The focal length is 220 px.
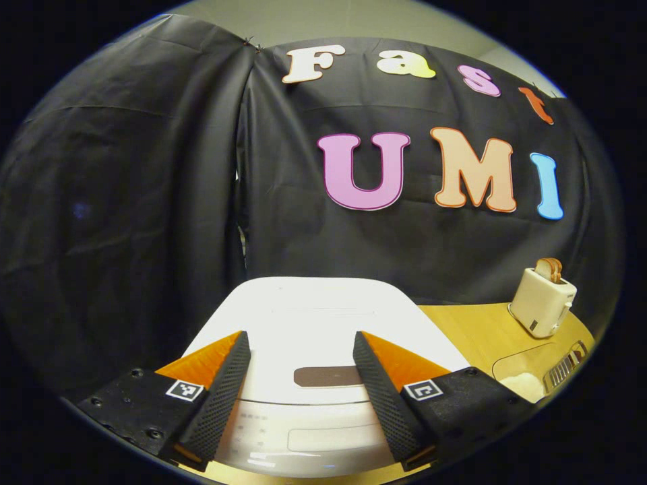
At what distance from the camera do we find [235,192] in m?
0.66

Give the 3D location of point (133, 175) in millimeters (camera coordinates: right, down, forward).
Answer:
(-444, -188, 338)

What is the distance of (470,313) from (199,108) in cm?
107.0

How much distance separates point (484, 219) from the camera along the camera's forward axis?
0.55 metres

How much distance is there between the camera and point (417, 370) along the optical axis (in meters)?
0.09

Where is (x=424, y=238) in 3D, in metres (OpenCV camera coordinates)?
(0.312, -0.017, 0.617)

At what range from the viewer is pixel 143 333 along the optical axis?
0.38 m

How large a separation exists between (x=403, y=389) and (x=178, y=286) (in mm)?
658

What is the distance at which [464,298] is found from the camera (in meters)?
0.63

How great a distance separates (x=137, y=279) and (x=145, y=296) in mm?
62

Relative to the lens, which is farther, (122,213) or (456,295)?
(456,295)

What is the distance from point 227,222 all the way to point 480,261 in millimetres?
850

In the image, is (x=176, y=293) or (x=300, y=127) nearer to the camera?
(x=176, y=293)

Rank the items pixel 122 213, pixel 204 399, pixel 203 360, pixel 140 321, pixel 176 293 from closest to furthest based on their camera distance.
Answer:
1. pixel 204 399
2. pixel 203 360
3. pixel 122 213
4. pixel 140 321
5. pixel 176 293

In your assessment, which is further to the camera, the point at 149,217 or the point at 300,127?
the point at 300,127

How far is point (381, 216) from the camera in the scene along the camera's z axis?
0.64 meters

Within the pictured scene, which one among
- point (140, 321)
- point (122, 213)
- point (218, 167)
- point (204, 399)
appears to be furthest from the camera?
point (218, 167)

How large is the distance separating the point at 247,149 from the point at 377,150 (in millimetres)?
427

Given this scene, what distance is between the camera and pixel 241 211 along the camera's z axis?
0.68 meters

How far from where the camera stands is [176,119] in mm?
406

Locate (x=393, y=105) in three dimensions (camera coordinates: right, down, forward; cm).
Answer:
(23.9, -50.3, 54.1)

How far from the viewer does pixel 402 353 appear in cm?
10.9

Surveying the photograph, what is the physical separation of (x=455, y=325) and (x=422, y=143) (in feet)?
1.91
